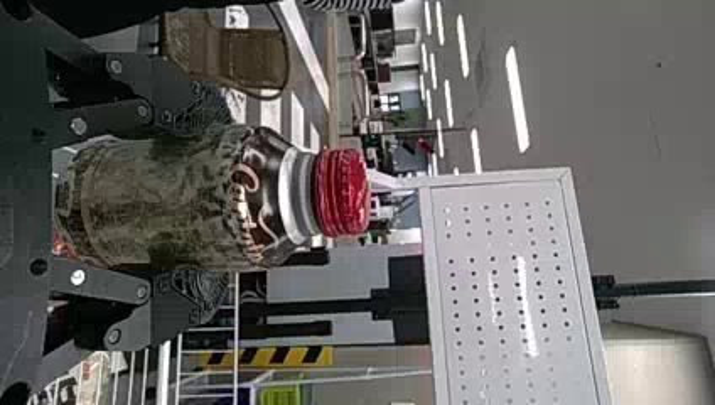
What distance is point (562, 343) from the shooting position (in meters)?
0.42

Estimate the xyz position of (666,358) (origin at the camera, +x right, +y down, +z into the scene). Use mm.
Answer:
(1558, 794, 1823)

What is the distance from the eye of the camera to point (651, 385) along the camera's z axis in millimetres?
1811

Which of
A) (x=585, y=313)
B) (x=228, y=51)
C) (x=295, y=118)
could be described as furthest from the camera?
(x=295, y=118)

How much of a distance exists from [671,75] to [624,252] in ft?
3.62

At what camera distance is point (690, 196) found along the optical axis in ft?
6.33

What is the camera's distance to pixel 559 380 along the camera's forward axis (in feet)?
1.35

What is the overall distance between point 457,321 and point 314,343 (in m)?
1.79

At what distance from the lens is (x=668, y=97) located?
2067 millimetres

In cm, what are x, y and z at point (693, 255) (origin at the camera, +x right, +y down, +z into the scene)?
(176.8, 28.7, 190.2)

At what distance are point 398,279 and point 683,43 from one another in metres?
2.08

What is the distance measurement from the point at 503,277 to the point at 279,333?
133.5 cm

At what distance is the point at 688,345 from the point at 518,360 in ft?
6.92

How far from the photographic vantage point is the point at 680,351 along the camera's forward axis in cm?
182.1

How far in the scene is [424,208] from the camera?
466 millimetres

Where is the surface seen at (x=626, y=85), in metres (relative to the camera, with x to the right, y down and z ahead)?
(1.785, -0.769, 2.401)

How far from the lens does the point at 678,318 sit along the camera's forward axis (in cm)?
197.0

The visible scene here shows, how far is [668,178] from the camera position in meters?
2.06

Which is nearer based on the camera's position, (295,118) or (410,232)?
(295,118)

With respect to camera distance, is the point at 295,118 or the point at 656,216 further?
the point at 295,118

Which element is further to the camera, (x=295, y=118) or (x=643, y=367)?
(x=295, y=118)

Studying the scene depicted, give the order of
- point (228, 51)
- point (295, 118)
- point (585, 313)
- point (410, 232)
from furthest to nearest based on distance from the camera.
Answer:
point (410, 232)
point (295, 118)
point (228, 51)
point (585, 313)

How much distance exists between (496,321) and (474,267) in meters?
0.07
